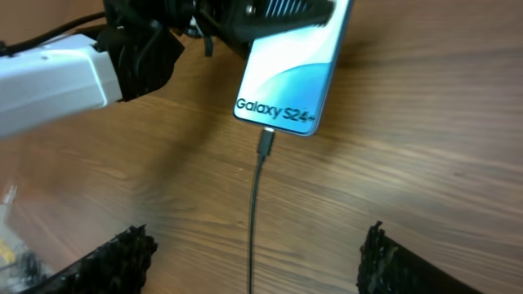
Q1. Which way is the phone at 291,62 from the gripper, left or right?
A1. right

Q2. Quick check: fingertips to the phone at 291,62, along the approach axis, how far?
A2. 149 mm

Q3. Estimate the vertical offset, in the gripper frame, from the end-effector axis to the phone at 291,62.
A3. 44 mm up

